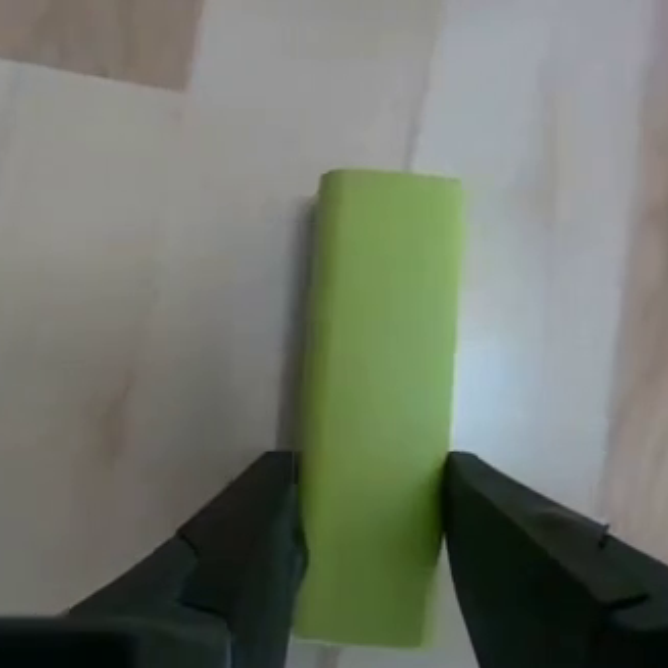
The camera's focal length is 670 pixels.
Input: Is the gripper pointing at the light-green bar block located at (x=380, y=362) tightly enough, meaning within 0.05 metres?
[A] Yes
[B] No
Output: [A]
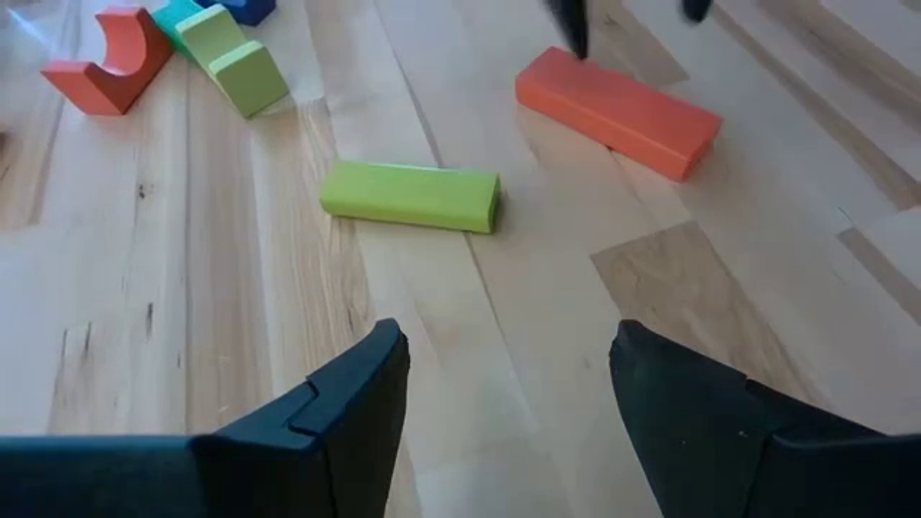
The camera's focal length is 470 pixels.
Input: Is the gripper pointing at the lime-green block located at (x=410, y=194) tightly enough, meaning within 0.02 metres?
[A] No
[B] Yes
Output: [A]
